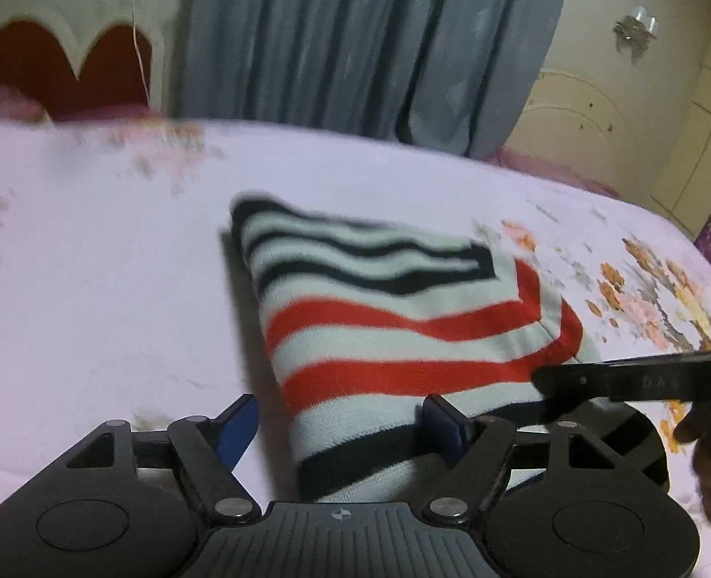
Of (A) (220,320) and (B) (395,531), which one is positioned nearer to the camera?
(B) (395,531)

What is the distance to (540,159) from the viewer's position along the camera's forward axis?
1837 mm

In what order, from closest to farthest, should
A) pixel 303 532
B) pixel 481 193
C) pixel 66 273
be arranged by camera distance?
pixel 303 532 < pixel 66 273 < pixel 481 193

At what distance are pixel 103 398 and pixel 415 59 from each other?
5.169 feet

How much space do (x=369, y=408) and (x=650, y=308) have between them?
49.7cm

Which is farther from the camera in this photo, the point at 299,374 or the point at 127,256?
the point at 127,256

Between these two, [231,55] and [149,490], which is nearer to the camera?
[149,490]

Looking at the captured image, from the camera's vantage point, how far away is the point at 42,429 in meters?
0.118

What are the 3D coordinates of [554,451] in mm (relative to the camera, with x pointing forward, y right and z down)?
(75, 50, 39)

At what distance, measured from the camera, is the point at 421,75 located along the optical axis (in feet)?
4.331

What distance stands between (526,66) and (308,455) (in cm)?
181.6

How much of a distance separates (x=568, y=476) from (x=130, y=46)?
1613 mm

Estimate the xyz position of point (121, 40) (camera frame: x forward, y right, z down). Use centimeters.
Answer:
(94.3, -87.3, -97.6)

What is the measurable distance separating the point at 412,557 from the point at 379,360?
0.110 metres

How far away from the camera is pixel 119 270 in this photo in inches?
8.32

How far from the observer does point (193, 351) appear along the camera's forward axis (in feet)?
0.595

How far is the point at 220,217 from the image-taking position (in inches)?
11.17

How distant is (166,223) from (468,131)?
157.9cm

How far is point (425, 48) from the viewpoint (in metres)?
1.250

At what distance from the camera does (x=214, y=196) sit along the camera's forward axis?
304 mm

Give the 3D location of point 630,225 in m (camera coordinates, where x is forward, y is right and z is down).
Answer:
(0.649, 0.619, -0.154)

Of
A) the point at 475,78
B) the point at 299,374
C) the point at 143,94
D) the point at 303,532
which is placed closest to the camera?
the point at 303,532

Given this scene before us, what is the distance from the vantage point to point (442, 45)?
1.232m
